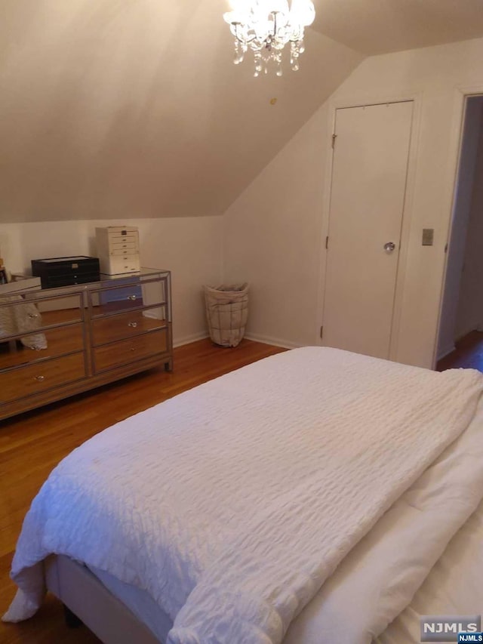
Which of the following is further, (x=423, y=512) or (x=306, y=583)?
(x=423, y=512)

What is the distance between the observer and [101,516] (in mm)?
1188

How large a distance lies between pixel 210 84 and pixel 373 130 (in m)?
1.26

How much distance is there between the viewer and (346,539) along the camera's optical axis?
39.8 inches

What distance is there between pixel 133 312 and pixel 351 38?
2252mm

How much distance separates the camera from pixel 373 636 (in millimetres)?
848

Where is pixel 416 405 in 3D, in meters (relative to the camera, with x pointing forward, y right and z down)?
(1.64, 0.60, 0.28)

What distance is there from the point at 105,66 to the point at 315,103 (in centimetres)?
175

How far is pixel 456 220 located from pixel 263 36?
7.70 feet

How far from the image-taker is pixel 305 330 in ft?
13.5

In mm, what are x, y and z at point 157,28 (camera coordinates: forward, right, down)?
(2336, -411, -1433)

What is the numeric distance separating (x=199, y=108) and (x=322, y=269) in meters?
1.55

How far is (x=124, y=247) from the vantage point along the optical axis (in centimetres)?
332

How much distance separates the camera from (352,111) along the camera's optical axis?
3498 millimetres

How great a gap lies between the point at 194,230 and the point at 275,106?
4.26 feet

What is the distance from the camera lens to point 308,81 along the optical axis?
10.8 feet

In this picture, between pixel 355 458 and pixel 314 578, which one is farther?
pixel 355 458

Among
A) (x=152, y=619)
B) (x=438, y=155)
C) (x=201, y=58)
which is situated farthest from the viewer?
(x=438, y=155)

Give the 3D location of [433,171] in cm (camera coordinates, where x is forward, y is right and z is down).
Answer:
(322, 129, -101)

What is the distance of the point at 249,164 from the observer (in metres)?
3.91

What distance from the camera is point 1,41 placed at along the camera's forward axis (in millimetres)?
1986

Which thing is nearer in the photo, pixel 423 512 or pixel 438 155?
pixel 423 512

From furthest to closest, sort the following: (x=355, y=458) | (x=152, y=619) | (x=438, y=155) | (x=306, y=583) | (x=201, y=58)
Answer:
(x=438, y=155), (x=201, y=58), (x=355, y=458), (x=152, y=619), (x=306, y=583)
